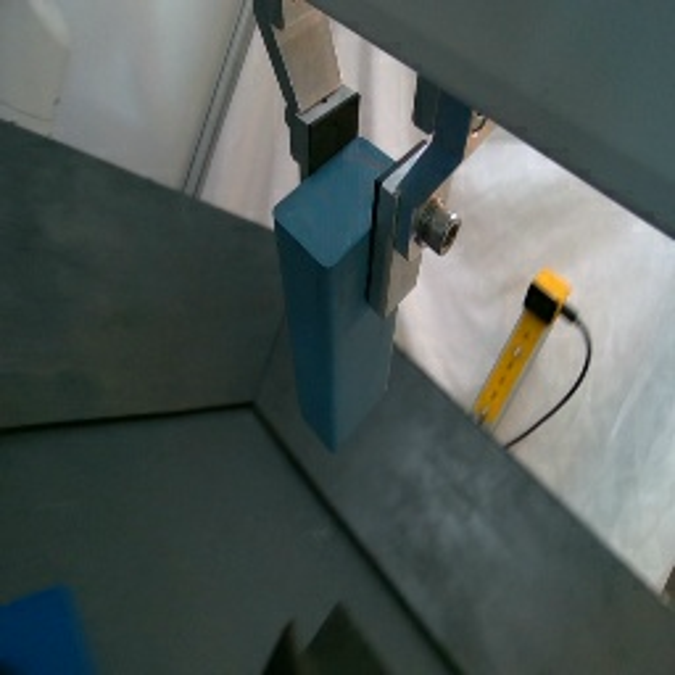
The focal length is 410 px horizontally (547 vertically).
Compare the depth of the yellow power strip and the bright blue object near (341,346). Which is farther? the yellow power strip
